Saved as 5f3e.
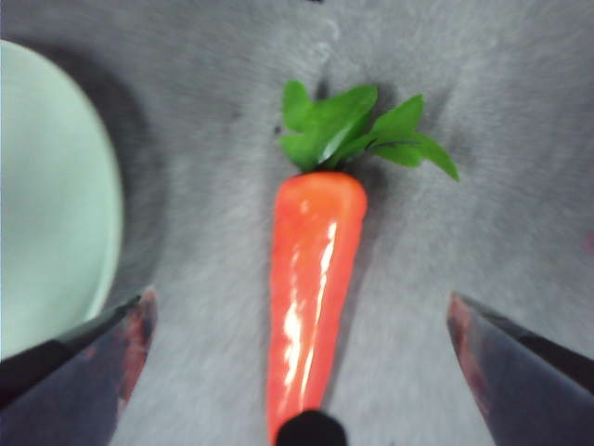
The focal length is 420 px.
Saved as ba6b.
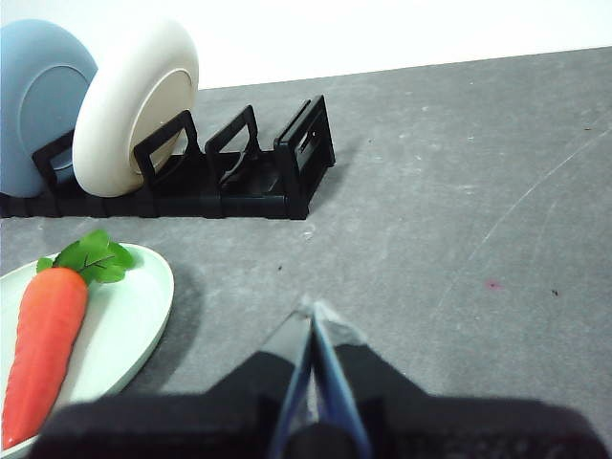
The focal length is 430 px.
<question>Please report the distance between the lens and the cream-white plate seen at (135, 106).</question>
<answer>15.1 in.</answer>
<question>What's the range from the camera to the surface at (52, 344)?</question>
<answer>11.2 in.</answer>
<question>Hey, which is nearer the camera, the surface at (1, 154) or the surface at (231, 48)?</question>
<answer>The surface at (1, 154).</answer>
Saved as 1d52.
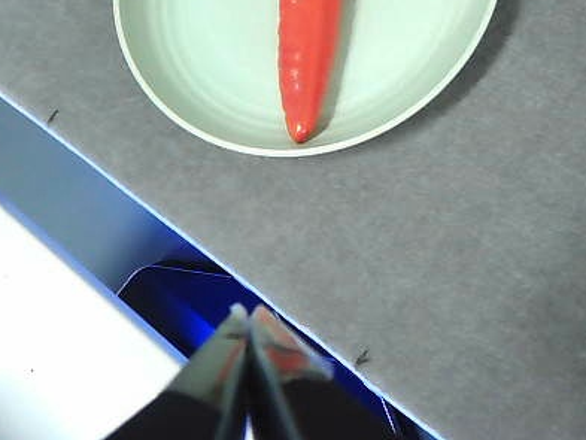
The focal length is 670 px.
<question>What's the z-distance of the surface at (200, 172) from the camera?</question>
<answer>14.1 in.</answer>
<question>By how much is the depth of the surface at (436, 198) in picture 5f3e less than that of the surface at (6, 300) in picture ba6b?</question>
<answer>6.2 in.</answer>
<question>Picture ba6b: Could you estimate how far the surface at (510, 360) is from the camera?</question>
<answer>9.5 in.</answer>
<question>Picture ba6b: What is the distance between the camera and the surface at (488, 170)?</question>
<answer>16.1 in.</answer>
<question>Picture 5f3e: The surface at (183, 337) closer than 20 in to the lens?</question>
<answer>Yes.</answer>
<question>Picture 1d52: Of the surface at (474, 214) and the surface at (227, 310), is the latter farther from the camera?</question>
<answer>Yes.</answer>
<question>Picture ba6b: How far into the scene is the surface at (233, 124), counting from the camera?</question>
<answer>17.0 in.</answer>
